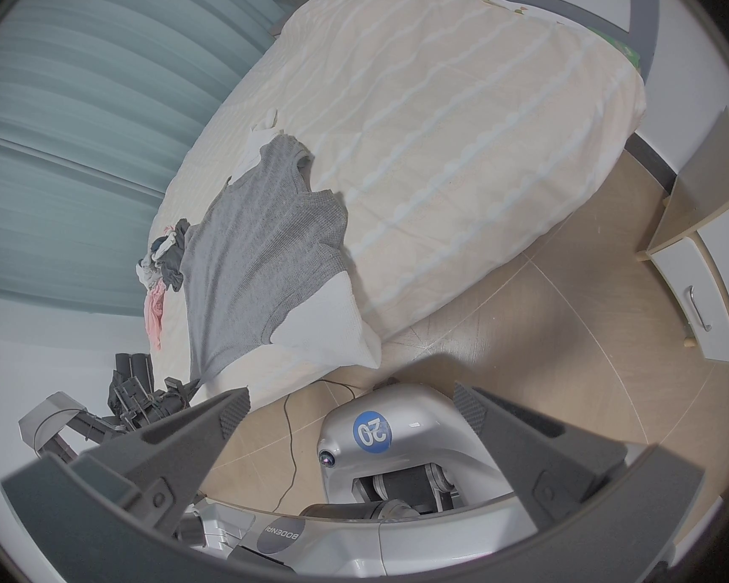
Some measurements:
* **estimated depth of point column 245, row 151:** 463 millimeters
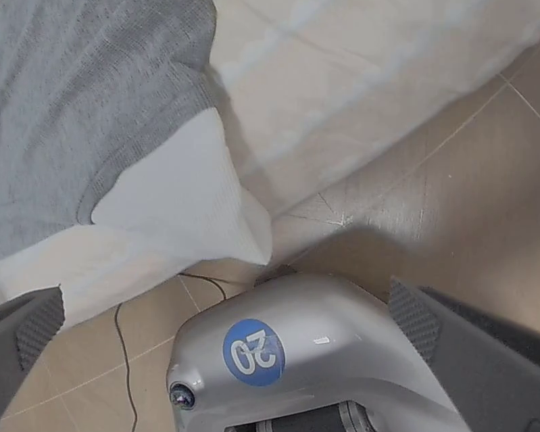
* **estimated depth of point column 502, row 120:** 533 millimeters
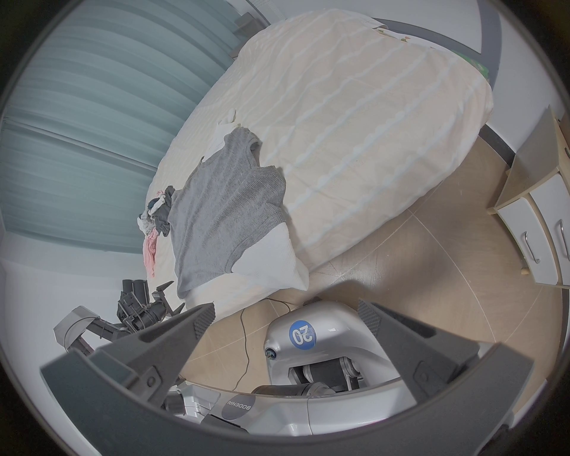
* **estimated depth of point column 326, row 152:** 274 millimeters
